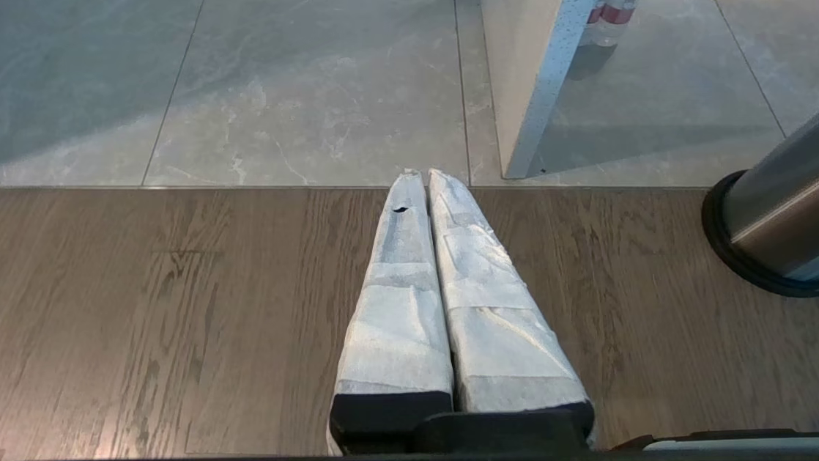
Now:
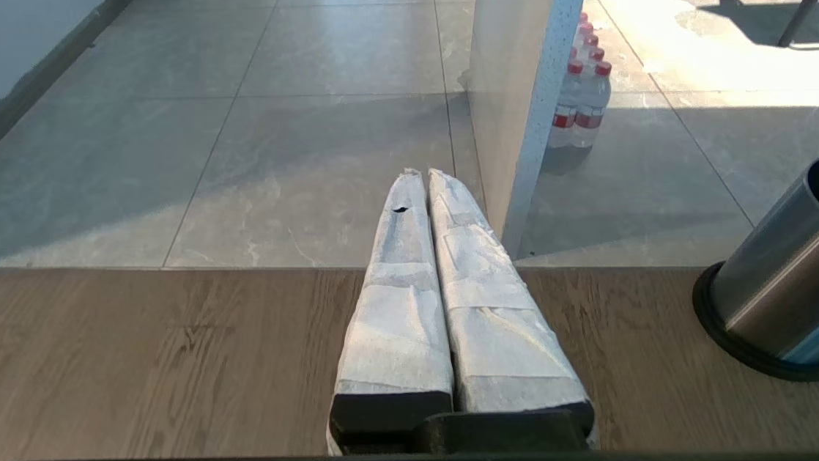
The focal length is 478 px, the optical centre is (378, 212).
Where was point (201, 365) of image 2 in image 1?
[191, 292]
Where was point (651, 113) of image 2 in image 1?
[688, 4]
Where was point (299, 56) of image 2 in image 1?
out of view
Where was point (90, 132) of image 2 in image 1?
[46, 25]
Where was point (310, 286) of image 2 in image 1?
[302, 207]
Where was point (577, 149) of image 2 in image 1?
[600, 49]
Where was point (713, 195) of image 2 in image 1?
[747, 104]
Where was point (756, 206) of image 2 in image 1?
[793, 117]
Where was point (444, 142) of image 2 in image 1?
[449, 39]
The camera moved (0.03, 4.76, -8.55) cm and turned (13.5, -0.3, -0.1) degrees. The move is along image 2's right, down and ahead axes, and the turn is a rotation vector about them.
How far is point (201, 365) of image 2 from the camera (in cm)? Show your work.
Match in image 1: (191, 292)
Lens distortion: small
With the camera's turn undone = (191, 292) rotated by (-13.5, 0.3, 0.1) degrees = (180, 414)
Shift in y = 414 - 365 = 49 px
Pixels from centre = 414 - 212 = 202 px
Depth = (focal length * move down - pixels from centre * move ahead) / shift = (478 * 4.76 - 202 * (-8.55)) / 49 = (2275.28 - (-1727.1)) / 49 = 4002.38 / 49 = 81.7 cm
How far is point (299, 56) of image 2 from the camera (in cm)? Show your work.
Match in image 1: out of view, so can't triangulate
Depth: about 157.0 cm
